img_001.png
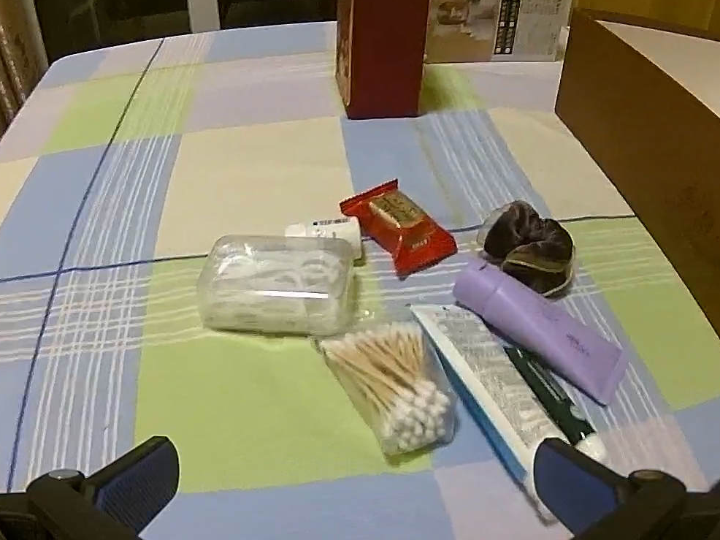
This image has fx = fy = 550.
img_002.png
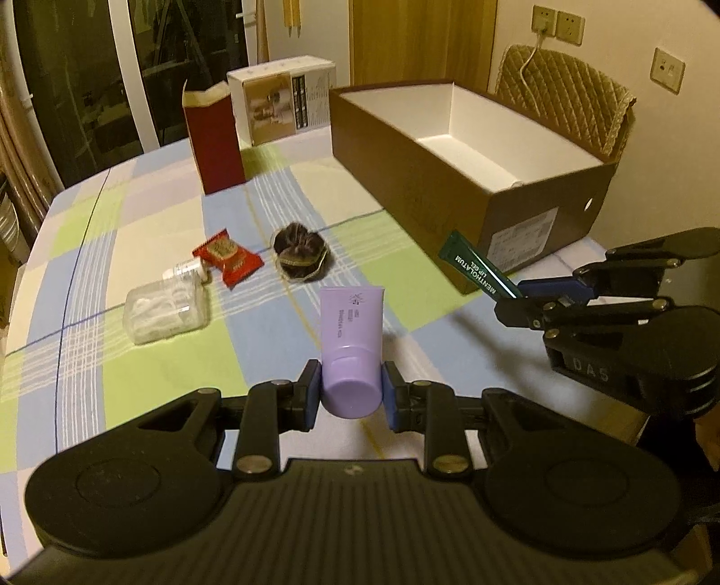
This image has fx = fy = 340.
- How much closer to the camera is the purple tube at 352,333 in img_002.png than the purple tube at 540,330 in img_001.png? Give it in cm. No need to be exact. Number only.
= 14
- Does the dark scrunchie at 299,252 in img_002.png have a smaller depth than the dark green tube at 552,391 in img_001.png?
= Nope
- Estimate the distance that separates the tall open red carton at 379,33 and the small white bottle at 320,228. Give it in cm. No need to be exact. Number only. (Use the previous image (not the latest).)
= 20
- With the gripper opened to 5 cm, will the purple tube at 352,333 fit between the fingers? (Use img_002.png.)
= Yep
